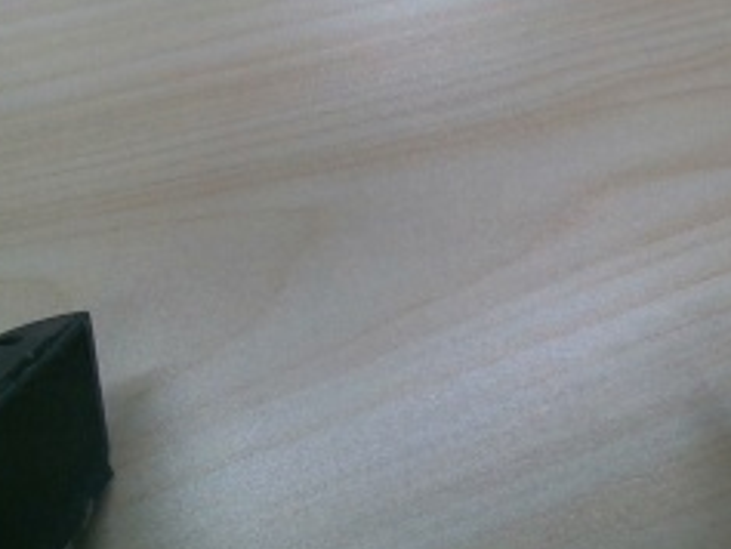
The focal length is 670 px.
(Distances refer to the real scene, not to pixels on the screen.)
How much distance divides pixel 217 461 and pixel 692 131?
115 mm

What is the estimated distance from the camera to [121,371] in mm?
113

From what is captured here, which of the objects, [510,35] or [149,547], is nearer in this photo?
[149,547]

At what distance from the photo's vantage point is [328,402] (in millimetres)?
111

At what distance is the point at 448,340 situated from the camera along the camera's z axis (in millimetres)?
117

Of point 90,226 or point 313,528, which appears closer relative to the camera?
point 313,528

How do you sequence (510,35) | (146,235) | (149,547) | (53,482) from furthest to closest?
(510,35), (146,235), (149,547), (53,482)

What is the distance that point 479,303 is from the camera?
120 millimetres

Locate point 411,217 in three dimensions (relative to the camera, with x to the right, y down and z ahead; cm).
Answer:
(0.9, -1.1, 12.8)

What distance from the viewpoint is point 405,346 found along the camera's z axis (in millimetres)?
116

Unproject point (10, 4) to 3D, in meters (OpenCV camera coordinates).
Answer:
(-0.079, -0.060, 0.149)

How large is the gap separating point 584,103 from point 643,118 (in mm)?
12

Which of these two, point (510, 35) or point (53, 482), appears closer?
point (53, 482)

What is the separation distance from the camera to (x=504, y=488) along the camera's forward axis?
10.6cm

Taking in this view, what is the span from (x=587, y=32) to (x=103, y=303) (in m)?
0.118

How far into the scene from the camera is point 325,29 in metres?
0.149

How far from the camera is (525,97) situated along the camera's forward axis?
0.467ft

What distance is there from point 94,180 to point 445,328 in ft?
0.239

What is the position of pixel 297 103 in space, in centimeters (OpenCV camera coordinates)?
(-1.4, -3.5, 14.0)

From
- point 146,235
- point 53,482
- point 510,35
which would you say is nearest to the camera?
point 53,482

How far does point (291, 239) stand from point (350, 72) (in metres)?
0.042

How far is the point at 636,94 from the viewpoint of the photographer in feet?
0.472

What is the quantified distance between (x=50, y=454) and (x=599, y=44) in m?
0.136
